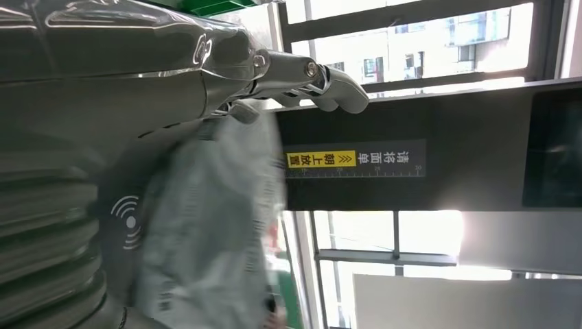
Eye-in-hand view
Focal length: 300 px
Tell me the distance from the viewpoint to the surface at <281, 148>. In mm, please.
397
